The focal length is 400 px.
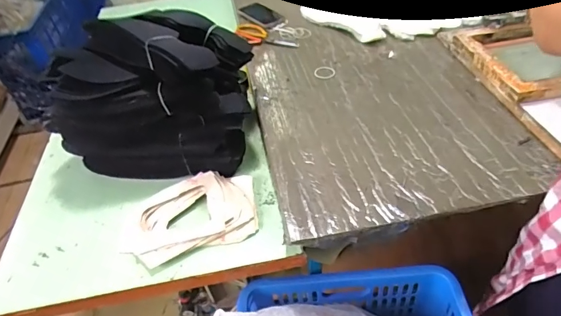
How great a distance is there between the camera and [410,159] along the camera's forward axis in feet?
2.376

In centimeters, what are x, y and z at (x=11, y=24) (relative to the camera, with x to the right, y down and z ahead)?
(-130.7, -64.6, 195.5)

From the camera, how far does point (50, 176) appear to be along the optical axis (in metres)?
0.852

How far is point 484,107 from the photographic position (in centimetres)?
81.5

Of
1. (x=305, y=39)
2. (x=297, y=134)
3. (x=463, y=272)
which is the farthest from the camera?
(x=463, y=272)

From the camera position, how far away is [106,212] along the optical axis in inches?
29.76

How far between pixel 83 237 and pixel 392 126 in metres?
0.617

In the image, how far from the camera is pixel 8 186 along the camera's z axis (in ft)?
6.474

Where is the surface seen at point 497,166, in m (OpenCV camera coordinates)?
(0.372, 0.015, 0.692)

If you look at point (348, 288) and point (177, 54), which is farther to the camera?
point (348, 288)

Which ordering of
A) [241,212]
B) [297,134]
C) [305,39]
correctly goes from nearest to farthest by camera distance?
[241,212], [297,134], [305,39]

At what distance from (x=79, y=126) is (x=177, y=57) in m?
0.264

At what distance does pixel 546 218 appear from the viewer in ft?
2.014

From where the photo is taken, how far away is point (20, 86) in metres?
2.040

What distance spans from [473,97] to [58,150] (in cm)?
90.7

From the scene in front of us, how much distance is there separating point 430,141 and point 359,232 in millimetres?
250

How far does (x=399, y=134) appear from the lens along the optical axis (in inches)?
30.55

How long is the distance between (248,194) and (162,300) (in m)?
0.824

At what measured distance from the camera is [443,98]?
2.764ft

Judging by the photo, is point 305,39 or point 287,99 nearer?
point 287,99

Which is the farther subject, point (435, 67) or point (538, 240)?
point (435, 67)

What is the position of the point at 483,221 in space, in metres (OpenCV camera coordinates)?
(0.603, 0.188, 1.198)

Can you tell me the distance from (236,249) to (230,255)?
0.014m
